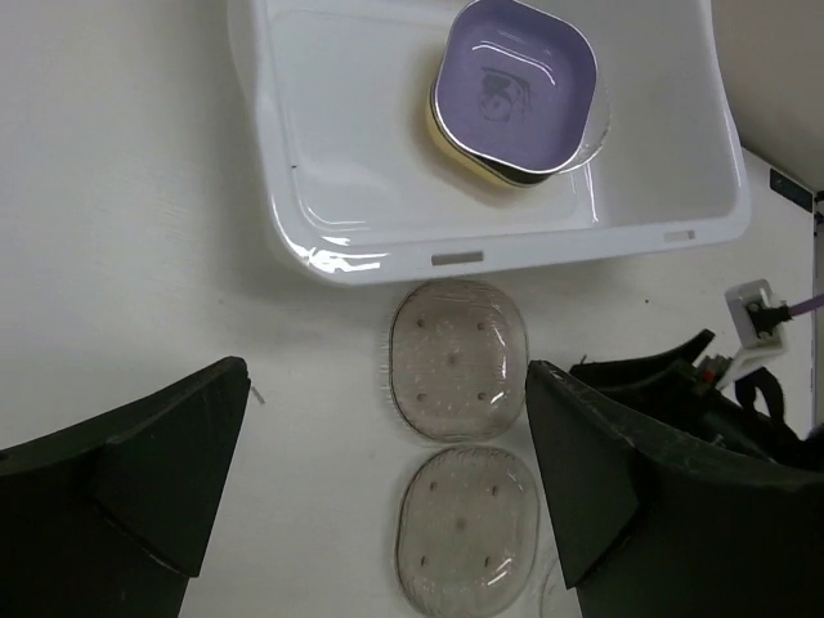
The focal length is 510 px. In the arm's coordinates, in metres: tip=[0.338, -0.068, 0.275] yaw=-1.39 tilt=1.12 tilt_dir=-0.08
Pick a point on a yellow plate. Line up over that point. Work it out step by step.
Yellow plate: at (453, 155)
Going straight down, the gripper lands at: (237, 388)
Offset right in the picture ≈ 0.170 m
Offset up in the picture ≈ 0.209 m
Picture right, in the arm's axes = (cos(yaw), sin(yaw)) = (cos(-1.39), sin(-1.39)) = (0.180, -0.984)
Picture up, in the arm's axes = (-sin(yaw), cos(yaw)) = (0.984, 0.180)
Move = offset right × picture right + offset up × picture up = 0.170 × (0.180, -0.984) + 0.209 × (0.984, 0.180) = (0.236, -0.130) m
New position = tip + move = (0.338, -0.068) + (0.236, -0.130) = (0.574, -0.198) m
Distance to move = √(0.236² + (-0.130)²) = 0.269 m
Lined up to begin with (within 0.02 m)? 0.269 ≥ 0.02, so no
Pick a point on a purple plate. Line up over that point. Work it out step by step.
Purple plate: at (515, 84)
Going straight down, the gripper lands at: (237, 388)
Offset right in the picture ≈ 0.224 m
Offset up in the picture ≈ 0.281 m
Picture right, in the arm's axes = (cos(yaw), sin(yaw)) = (cos(-1.39), sin(-1.39)) = (0.180, -0.984)
Picture up, in the arm's axes = (-sin(yaw), cos(yaw)) = (0.984, 0.180)
Move = offset right × picture right + offset up × picture up = 0.224 × (0.180, -0.984) + 0.281 × (0.984, 0.180) = (0.317, -0.170) m
New position = tip + move = (0.338, -0.068) + (0.317, -0.170) = (0.655, -0.238) m
Distance to move = √(0.317² + (-0.170)²) = 0.360 m
Lined up to begin with (within 0.02 m)? 0.360 ≥ 0.02, so no
